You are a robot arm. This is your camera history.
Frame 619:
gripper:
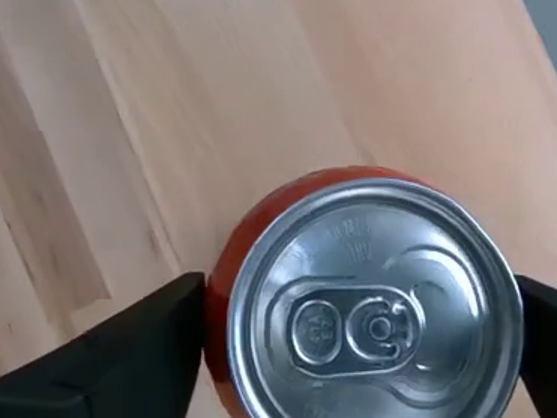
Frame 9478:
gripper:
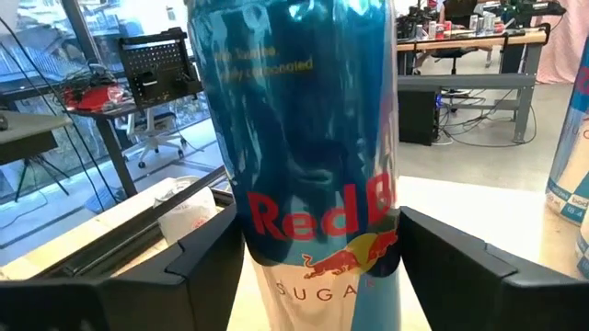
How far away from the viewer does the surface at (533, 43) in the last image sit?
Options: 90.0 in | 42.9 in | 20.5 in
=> 90.0 in
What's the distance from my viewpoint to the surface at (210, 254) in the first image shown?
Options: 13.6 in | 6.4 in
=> 13.6 in
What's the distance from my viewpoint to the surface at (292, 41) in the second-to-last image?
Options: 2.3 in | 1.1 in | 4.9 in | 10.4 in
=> 10.4 in
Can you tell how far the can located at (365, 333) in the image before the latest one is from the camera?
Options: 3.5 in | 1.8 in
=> 3.5 in
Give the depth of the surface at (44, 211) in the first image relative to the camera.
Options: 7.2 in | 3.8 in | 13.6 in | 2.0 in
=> 13.6 in
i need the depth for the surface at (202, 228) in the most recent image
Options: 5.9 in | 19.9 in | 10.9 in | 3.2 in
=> 3.2 in
